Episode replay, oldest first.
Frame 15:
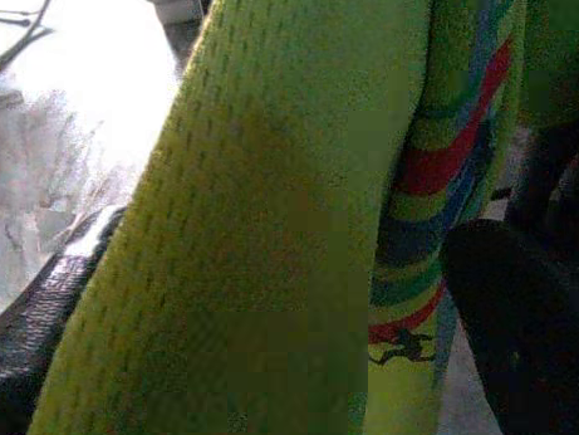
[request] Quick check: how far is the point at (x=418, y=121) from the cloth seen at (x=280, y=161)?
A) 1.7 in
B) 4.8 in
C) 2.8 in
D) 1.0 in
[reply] A
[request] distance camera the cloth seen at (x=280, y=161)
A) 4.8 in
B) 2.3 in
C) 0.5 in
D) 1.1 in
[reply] B
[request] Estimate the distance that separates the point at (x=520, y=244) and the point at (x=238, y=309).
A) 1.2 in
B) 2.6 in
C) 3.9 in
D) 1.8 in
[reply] D
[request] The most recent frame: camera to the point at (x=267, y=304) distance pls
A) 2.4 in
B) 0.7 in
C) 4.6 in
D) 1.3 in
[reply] A
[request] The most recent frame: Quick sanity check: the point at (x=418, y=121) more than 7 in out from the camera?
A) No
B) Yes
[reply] A
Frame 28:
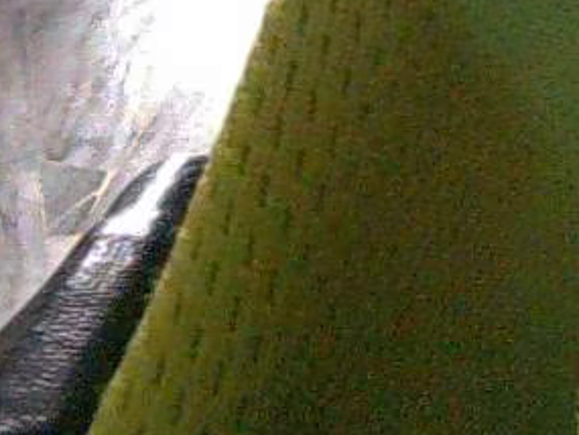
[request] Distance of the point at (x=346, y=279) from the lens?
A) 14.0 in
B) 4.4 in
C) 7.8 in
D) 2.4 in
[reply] D
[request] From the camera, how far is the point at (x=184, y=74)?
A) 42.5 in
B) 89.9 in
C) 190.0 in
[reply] A
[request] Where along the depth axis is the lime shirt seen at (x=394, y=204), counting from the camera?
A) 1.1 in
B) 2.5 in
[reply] B
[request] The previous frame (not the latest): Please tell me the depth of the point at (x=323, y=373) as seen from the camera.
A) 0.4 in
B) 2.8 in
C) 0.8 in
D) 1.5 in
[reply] B
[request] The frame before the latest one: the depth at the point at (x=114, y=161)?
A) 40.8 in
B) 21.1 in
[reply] A
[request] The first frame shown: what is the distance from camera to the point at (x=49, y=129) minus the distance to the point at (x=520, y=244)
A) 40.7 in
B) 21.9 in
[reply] A
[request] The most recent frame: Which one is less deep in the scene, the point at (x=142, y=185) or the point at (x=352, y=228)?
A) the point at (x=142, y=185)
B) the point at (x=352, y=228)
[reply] B
